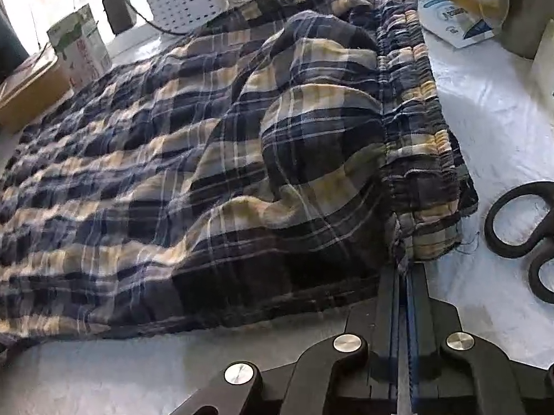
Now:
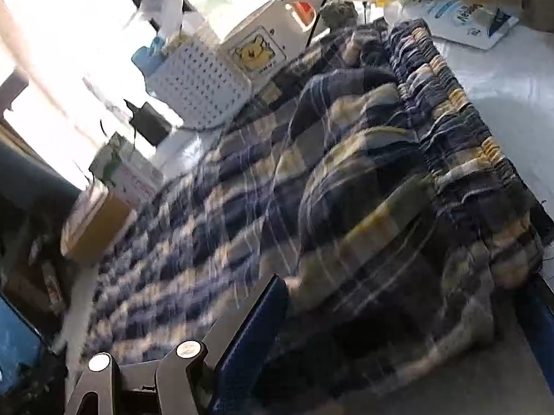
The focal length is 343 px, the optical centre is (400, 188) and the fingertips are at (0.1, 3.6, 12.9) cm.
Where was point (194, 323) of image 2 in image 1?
[109, 201]
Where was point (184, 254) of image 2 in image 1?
[117, 136]
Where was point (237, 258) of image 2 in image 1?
[172, 149]
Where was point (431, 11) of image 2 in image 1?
[421, 0]
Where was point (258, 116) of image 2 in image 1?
[234, 28]
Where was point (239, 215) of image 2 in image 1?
[187, 111]
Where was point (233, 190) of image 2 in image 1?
[188, 87]
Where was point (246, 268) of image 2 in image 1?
[181, 160]
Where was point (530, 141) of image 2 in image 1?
[470, 130]
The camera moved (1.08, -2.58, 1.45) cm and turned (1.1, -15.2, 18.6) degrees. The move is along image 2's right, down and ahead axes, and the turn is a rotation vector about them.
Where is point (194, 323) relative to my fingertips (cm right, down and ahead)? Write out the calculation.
Match in image 1: (109, 201)
Lens distortion: too large to triangulate
Estimated depth ~ 16.9 cm
Right of the camera ~ -12.5 cm
Down from the camera ~ 8.2 cm
Offset = (right, down, depth) - fingertips = (-12.5, 8.2, 16.9) - (0.1, 3.6, 12.9) = (-12.6, 4.6, 4.0) cm
Between the fingers? no
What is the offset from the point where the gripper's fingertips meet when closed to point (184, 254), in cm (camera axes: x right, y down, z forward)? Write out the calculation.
Match in image 1: (117, 136)
Lens distortion: too large to triangulate
Estimated depth ~ 21.6 cm
Right of the camera ~ -16.2 cm
Down from the camera ~ 5.0 cm
Offset = (right, down, depth) - fingertips = (-16.2, 5.0, 21.6) - (0.1, 3.6, 12.9) = (-16.3, 1.4, 8.7) cm
Between the fingers? no
